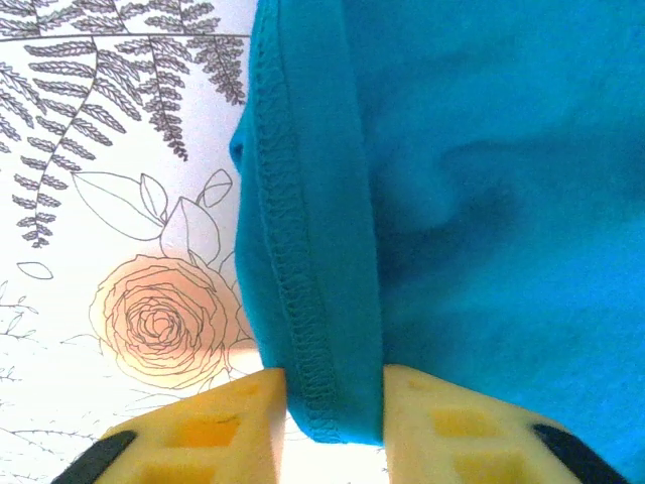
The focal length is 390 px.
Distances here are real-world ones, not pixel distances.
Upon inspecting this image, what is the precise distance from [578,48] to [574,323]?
69 mm

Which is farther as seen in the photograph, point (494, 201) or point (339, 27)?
point (494, 201)

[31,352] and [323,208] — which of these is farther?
[31,352]

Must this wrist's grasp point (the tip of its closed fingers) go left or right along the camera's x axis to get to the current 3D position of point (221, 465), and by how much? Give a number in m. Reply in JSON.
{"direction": "left", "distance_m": 0.017}

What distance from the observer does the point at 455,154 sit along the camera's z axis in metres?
0.096

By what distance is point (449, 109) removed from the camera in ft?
0.305

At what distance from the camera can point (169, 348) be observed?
106 millimetres

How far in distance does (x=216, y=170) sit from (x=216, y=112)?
0.046ft

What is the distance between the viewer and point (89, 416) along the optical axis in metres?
0.110

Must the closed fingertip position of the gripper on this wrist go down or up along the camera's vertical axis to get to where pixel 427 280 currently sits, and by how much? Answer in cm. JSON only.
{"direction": "up", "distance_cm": 2.5}

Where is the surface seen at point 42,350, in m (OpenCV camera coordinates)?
(-0.077, 0.029, 0.106)

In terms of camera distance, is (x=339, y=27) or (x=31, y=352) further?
(x=31, y=352)

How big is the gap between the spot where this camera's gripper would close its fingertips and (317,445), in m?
0.031

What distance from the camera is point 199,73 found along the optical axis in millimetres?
92

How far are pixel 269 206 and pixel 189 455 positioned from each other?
4.5 centimetres

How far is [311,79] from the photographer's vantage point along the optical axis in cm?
7.6

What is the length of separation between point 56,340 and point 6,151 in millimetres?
50

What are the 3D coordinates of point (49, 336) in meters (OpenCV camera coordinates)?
(-0.075, 0.025, 0.105)

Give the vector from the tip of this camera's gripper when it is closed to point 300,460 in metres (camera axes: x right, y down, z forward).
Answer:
(-0.009, 0.029, 0.020)

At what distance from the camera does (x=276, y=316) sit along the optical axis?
8.7 centimetres

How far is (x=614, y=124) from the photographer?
0.094 m

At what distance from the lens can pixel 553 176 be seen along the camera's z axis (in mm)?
97

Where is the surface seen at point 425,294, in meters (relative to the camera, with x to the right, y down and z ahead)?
(0.026, 0.014, 0.101)

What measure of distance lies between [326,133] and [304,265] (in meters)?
0.027
